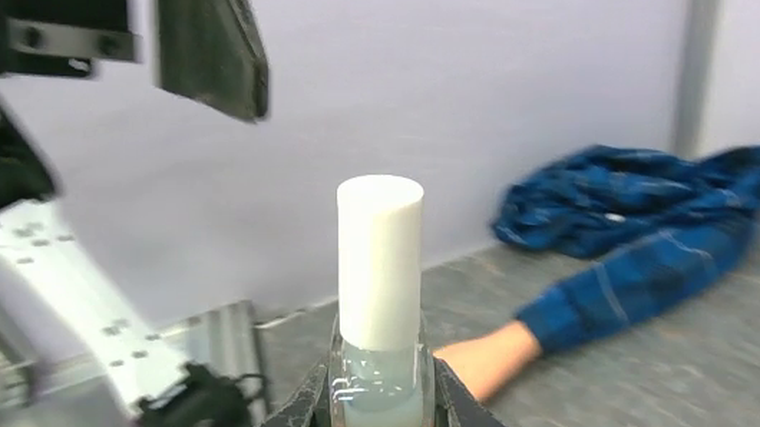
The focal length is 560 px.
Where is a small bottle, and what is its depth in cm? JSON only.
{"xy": [382, 364], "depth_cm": 11.5}
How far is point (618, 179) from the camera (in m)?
0.733
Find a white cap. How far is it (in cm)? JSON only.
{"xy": [377, 204], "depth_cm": 9.9}
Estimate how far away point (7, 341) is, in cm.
71.7
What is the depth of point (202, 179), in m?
0.703
